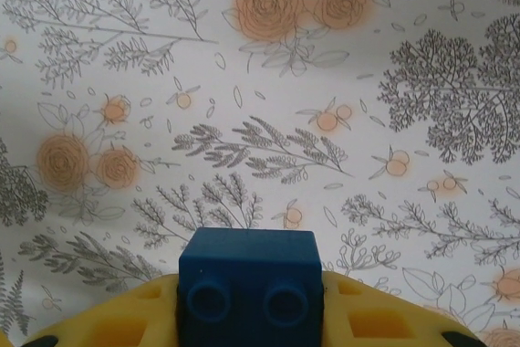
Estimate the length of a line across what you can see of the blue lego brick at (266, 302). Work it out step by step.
Real size ≈ 3.2 cm
Edges: (178, 302), (322, 302)
Apparent size = 322 - 178 = 144 px
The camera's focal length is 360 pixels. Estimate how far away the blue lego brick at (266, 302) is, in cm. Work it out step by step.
Distance from the camera = focal length * real size / apparent size = 360 * 3.2 / 144 = 8.0 cm
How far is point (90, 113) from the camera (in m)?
0.239
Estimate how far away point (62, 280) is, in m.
0.253
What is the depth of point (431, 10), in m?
0.196
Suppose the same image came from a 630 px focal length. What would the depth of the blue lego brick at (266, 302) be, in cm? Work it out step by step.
Distance from the camera = focal length * real size / apparent size = 630 * 3.2 / 144 = 14.0 cm
